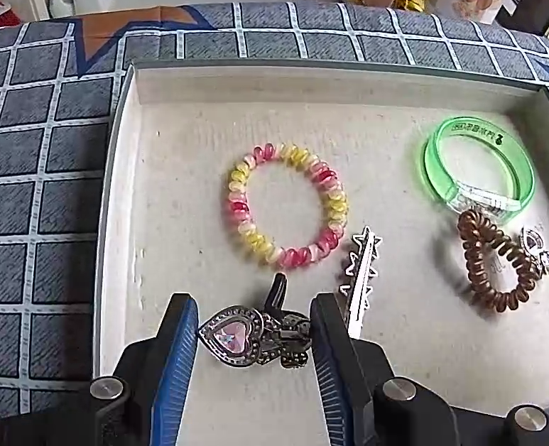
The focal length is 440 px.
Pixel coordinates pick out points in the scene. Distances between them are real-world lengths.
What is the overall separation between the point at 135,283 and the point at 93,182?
6.8 cm

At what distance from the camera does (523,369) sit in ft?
0.68

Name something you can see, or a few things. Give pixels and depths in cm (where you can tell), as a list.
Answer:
- teal tray (106, 248): 18.5 cm
- silver heart-shaped clip (250, 337): 12.6 cm
- silver star barrette (361, 277): 21.6 cm
- pink-yellow bead bracelet (287, 204)
- brown coil hair tie (491, 260)
- green bangle (479, 167)

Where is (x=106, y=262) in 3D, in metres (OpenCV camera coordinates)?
(-0.074, 0.018, 0.184)

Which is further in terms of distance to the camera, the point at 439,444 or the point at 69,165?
the point at 69,165

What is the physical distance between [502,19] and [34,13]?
133.0 cm

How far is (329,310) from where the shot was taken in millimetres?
115

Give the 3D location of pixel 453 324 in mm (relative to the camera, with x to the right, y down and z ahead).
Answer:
(94, 54, 214)

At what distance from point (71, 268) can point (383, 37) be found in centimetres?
27.6

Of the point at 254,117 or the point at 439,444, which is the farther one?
the point at 254,117

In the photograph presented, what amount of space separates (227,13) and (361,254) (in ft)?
0.68

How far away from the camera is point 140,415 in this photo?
76 mm

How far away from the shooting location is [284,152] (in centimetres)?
24.2

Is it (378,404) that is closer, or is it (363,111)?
(378,404)

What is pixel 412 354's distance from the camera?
20.5cm

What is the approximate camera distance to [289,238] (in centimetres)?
22.6

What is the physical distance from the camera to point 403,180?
0.25 m

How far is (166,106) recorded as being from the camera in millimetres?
257
